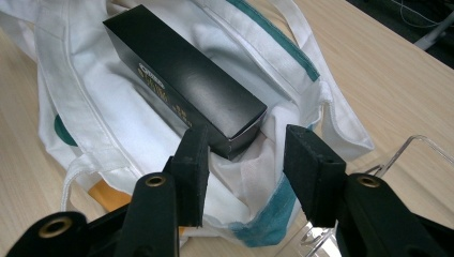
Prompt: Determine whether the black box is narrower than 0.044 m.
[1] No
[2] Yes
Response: [1]

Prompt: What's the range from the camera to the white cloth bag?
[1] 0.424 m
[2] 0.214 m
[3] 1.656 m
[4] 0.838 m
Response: [2]

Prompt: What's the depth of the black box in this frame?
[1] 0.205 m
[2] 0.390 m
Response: [1]

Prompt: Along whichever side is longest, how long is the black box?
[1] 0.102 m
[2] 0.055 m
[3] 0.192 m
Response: [3]

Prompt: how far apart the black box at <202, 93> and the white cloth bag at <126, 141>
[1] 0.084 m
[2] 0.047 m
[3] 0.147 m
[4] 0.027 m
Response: [1]

